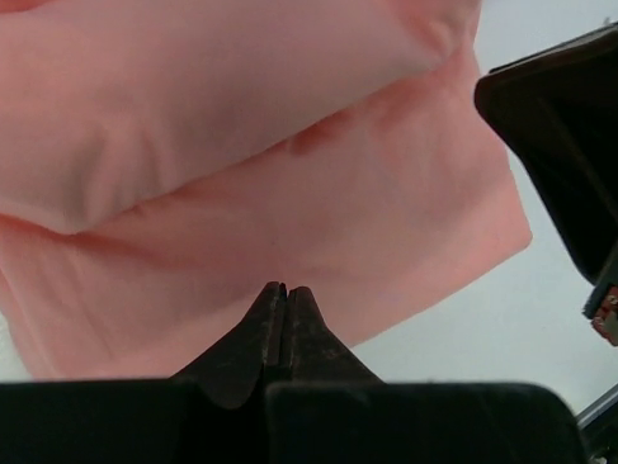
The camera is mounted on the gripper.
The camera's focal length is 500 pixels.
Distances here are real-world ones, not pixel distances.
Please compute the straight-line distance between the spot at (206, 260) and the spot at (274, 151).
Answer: about 42mm
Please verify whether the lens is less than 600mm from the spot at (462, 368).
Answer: yes
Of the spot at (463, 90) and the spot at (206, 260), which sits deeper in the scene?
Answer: the spot at (463, 90)
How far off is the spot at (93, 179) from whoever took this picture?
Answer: about 134mm
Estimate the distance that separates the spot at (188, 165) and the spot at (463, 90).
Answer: about 116mm
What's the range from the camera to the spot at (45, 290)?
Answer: about 146mm
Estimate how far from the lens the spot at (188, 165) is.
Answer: about 144mm
